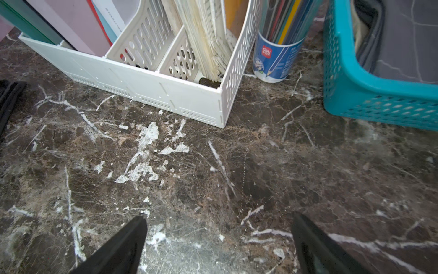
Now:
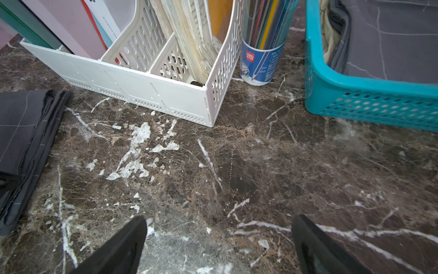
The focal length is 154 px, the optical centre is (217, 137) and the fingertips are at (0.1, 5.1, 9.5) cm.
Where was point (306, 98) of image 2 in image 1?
[325, 97]
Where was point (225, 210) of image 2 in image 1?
[238, 217]
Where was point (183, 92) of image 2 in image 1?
[195, 93]
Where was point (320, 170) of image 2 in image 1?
[339, 176]
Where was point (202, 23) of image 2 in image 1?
[215, 15]
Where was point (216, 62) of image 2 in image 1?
[231, 60]
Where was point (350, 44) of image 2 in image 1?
[382, 39]
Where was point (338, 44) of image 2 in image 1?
[368, 38]
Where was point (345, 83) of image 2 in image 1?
[380, 87]
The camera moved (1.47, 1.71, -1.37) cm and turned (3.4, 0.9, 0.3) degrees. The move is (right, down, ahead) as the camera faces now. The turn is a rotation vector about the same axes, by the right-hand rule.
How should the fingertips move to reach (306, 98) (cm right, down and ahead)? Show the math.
Same point in image 1: (325, 97)
Lens distortion: small
Corrected for the turn = (325, 97) rotated by (-3.4, -0.9, -0.3) degrees = (320, 106)
Disparity in x = 320 - 306 = 14 px
Pixels from centre = 320 - 217 = 103 px
Depth = (focal length × move right - pixels from centre × move ahead) / disparity = (154 × 1.47 - 103 × (-1.37)) / 14 = (226.38 - (-141.11)) / 14 = 367.49 / 14 = 26.2 cm
Right of the camera ≈ 15.2 cm
Down from the camera ≈ -6.3 cm
Offset = (right, down, depth) - fingertips = (15.2, -6.3, 26.2) - (0.1, 5.1, 9.5) = (15.1, -11.4, 16.7) cm
Between the fingers? no
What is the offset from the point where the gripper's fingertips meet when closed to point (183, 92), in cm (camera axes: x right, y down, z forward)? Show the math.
Same point in image 1: (195, 93)
Lens distortion: small
Corrected for the turn = (195, 93) rotated by (-3.4, -0.9, -0.3) degrees = (193, 103)
Disparity in y = 103 - 92 = 11 px
Pixels from centre = 103 - 137 = -34 px
Depth = (focal length × move down - pixels from centre × move ahead) / disparity = (154 × 1.71 - (-34) × (-1.37)) / 11 = (263.34 - 46.58) / 11 = 216.76 / 11 = 19.7 cm
Right of the camera ≈ -4.3 cm
Down from the camera ≈ -5.4 cm
Offset = (right, down, depth) - fingertips = (-4.3, -5.4, 19.7) - (0.1, 5.1, 9.5) = (-4.4, -10.5, 10.2) cm
Between the fingers? no
